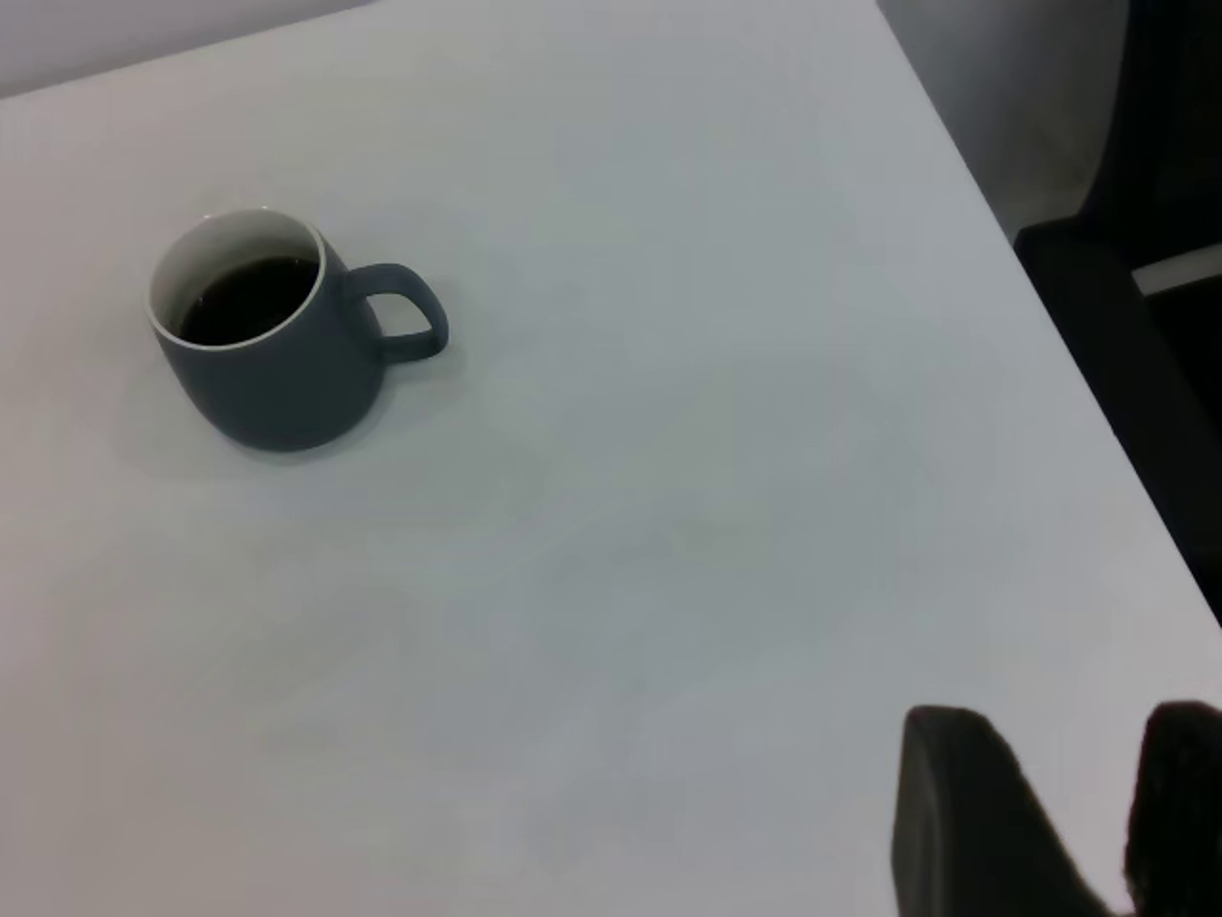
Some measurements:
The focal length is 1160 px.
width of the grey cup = 11 cm
